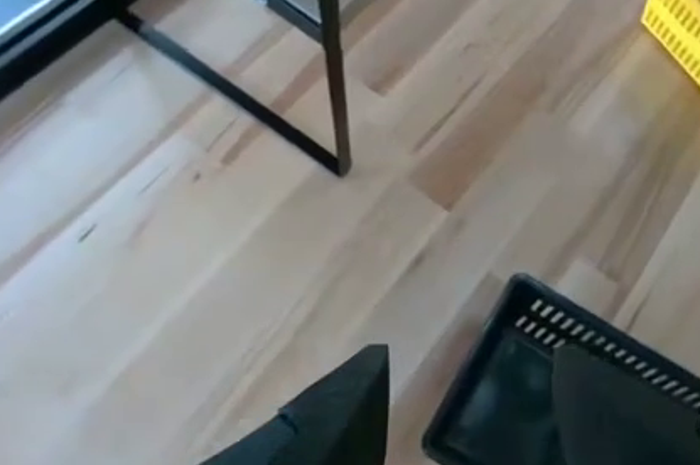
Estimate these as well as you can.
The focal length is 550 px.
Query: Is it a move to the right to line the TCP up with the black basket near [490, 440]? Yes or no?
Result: yes
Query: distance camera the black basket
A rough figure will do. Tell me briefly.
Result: About 33cm.
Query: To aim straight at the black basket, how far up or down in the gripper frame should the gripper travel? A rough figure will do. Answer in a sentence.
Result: I'd say 15cm down.
